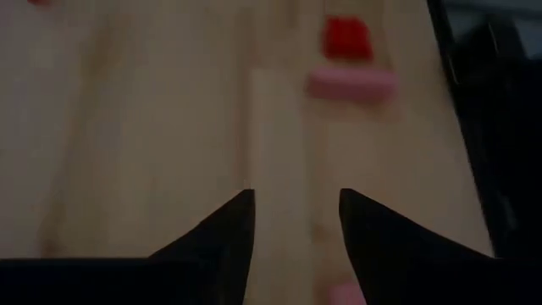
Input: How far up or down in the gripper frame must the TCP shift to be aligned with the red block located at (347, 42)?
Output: Shift 0.067 meters up.
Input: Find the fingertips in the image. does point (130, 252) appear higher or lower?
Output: In the image, point (130, 252) appears lower than the fingertips.
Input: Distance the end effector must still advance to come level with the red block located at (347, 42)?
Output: Close to 0.184 meters.
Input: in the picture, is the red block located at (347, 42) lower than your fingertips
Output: No.
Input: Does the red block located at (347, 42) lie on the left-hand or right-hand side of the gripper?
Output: I'd say right.
